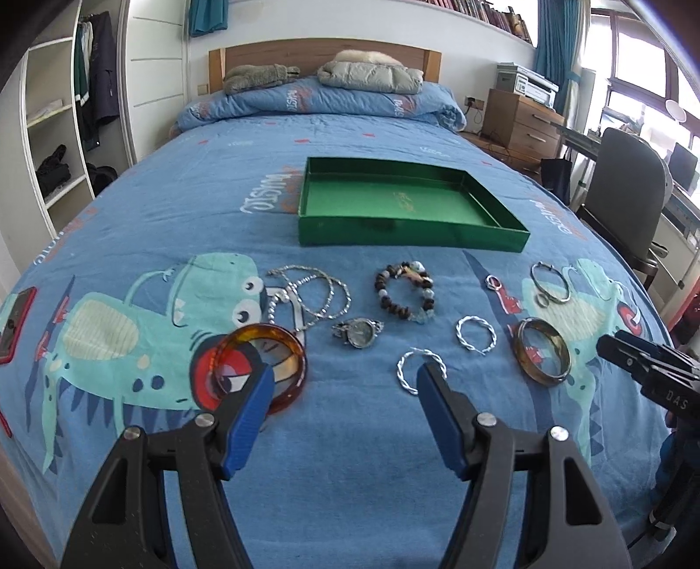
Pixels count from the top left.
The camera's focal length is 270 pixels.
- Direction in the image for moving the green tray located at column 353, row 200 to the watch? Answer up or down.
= down
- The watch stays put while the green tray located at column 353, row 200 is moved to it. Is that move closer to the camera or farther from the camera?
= closer
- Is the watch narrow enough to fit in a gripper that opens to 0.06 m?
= Yes.
